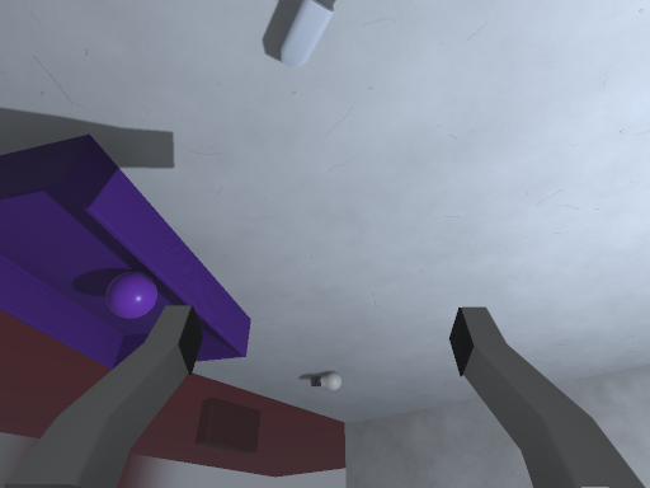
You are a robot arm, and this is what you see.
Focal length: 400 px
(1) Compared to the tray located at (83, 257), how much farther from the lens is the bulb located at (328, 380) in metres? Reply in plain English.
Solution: Estimated 0.200 m.
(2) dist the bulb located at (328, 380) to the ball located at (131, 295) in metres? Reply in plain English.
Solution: I'd say 0.300 m.
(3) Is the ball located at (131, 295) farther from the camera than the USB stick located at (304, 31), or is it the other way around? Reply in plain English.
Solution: That's the ball.
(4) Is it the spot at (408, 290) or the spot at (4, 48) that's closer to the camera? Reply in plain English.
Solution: The spot at (4, 48) sits closer.
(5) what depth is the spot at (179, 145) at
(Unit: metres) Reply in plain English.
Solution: About 0.245 m from the camera.
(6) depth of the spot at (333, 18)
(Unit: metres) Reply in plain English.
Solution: It's 0.186 m away.
